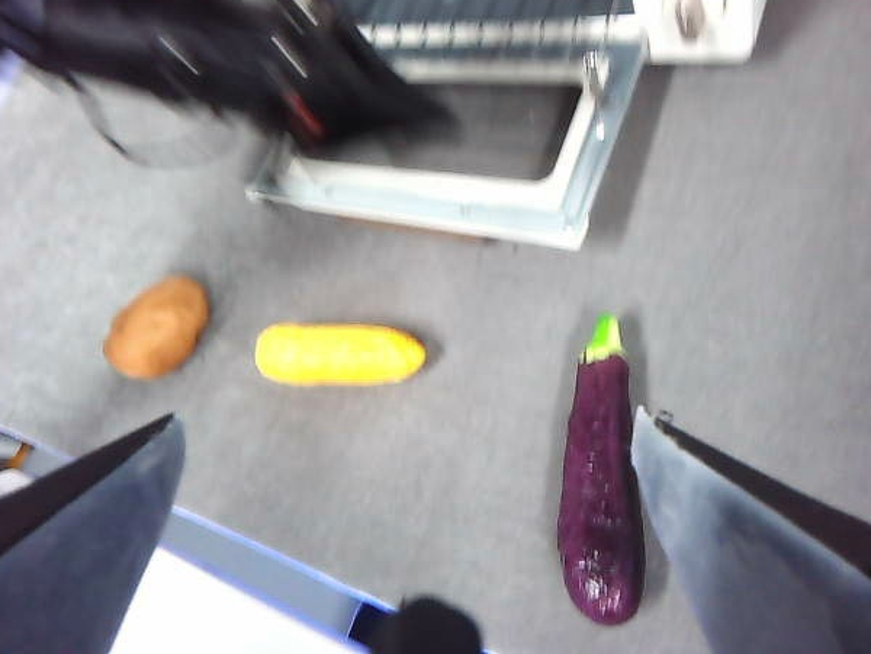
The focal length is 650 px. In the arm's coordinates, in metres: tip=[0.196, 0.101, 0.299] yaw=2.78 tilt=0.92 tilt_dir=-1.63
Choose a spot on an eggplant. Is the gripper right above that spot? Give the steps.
Eggplant: at (601, 545)
Going straight down, the gripper lands at: (589, 570)
Error right in the image ≈ 0.007 m
Error up in the image ≈ 0.011 m
Image right, in the arm's axes = (cos(yaw), sin(yaw)) = (cos(2.78), sin(2.78)) = (-0.935, 0.354)
Image up, in the arm's axes = (-sin(yaw), cos(yaw)) = (-0.354, -0.935)
Move = error right × image right + error up × image up = 0.007 × (-0.935, 0.354) + 0.011 × (-0.354, -0.935) = (-0.010, -0.008) m
Goal = tip + move = (0.196, 0.101) + (-0.010, -0.008) = (0.186, 0.093) m
Distance to move = √((-0.010)² + (-0.008)²) = 0.013 m
Lined up (within 0.02 m)? 0.013 < 0.02, so yes
